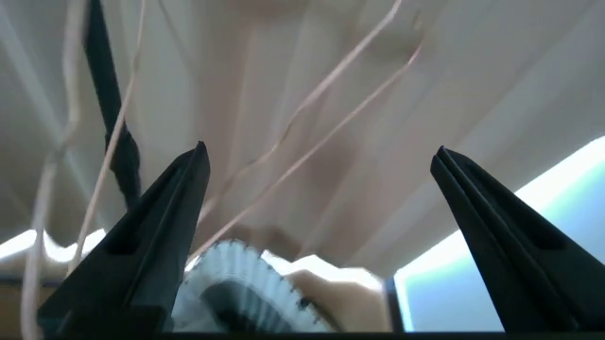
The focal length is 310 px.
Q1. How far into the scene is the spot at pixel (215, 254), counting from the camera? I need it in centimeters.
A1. About 69.1 cm.

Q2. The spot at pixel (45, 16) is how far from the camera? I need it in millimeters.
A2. The depth is 429 mm.

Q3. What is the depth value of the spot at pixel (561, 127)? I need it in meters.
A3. I'd estimate 0.680 m.

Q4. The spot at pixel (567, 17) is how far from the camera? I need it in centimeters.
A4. It's 49.3 cm away.

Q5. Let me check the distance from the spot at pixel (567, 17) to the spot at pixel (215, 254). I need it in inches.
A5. It's about 31.3 in.

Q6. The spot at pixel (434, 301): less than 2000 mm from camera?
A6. yes

